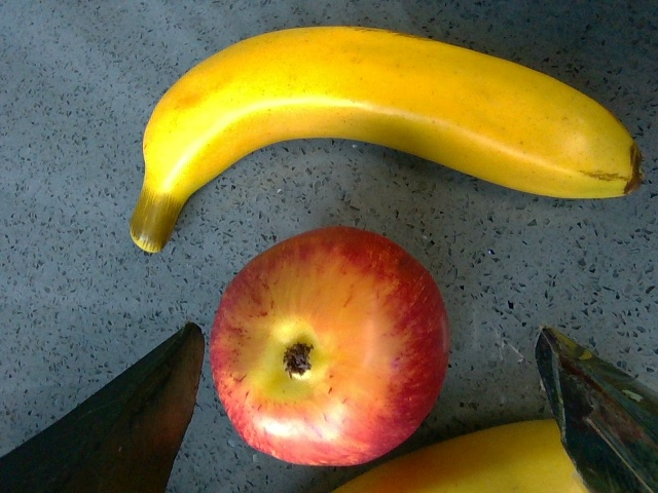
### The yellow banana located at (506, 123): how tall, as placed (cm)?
It's 3.9 cm tall.

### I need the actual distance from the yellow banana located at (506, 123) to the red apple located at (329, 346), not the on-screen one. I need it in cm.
I get 8.9 cm.

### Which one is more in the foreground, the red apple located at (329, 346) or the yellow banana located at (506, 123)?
Closer: the red apple

